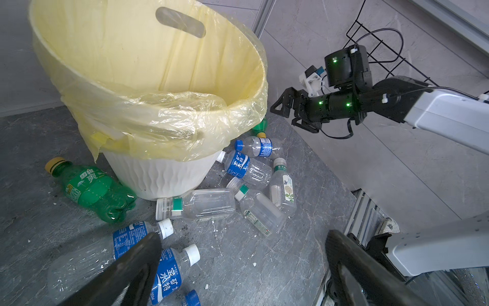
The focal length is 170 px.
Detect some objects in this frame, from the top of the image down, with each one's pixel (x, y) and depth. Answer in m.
- yellow plastic bag: [177, 80], 0.404 m
- green plastic bottle: [259, 130], 0.592 m
- clear plastic bottle: [250, 146], 0.517 m
- clear plastic bottle: [252, 171], 0.460 m
- white trash bin: [153, 179], 0.280 m
- green plastic bottle: [89, 187], 0.298 m
- clear plastic bottle: [282, 195], 0.453 m
- clear plastic bottle: [214, 203], 0.373 m
- clear plastic bottle: [255, 207], 0.419 m
- clear plastic bottle: [174, 266], 0.285 m
- clear plastic bottle: [68, 273], 0.241 m

